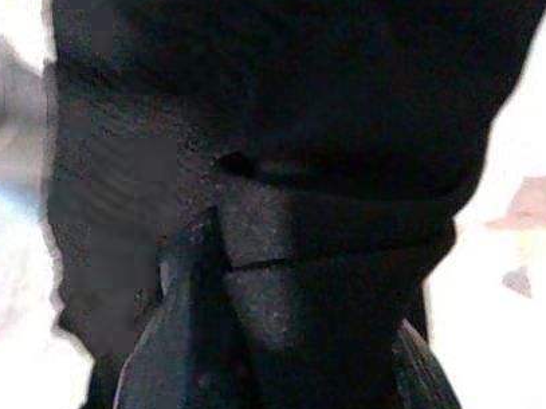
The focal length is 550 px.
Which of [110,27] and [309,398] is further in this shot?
[110,27]

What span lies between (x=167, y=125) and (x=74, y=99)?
0.02 metres

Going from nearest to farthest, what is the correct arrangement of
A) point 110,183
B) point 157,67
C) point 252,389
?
point 252,389 < point 157,67 < point 110,183

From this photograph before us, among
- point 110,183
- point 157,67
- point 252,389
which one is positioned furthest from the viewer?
point 110,183

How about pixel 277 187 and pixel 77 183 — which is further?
pixel 77 183

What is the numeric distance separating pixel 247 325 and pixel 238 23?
0.04 metres

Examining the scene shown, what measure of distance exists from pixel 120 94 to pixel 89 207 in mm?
31

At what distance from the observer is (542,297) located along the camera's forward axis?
772 mm

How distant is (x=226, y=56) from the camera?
0.246 feet

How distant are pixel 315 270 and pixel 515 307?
79.2cm

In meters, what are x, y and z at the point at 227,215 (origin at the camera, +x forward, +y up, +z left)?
(0.065, -0.001, 0.006)

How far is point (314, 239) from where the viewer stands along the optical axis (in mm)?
60

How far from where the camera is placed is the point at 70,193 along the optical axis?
11.4 centimetres

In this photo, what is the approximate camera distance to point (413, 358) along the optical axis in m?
0.07

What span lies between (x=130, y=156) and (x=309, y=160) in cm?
5.0

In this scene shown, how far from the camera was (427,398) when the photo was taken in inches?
2.44

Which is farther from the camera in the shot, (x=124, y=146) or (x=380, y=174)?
(x=124, y=146)

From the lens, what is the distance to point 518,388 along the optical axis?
728mm

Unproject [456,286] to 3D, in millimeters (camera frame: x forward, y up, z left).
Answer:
(790, -117, -259)

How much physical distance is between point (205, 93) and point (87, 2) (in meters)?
0.03

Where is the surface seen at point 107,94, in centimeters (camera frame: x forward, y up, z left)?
(9.5, 2.0, 3.0)

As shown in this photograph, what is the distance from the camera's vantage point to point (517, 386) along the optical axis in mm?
728

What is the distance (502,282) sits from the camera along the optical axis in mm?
783
